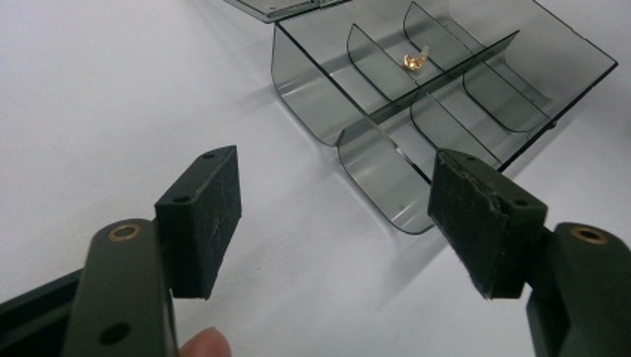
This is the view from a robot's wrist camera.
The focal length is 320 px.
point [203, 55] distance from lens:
197 mm.
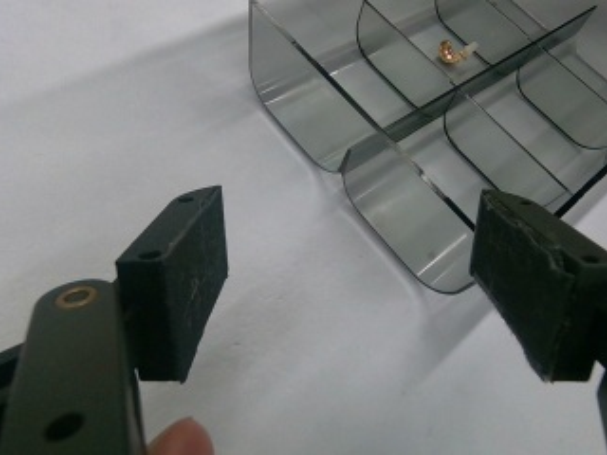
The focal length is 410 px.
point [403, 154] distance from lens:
120 mm.
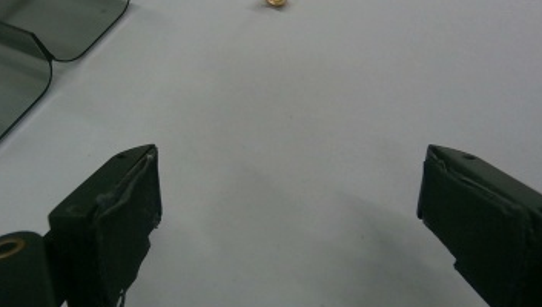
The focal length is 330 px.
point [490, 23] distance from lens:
168 mm.
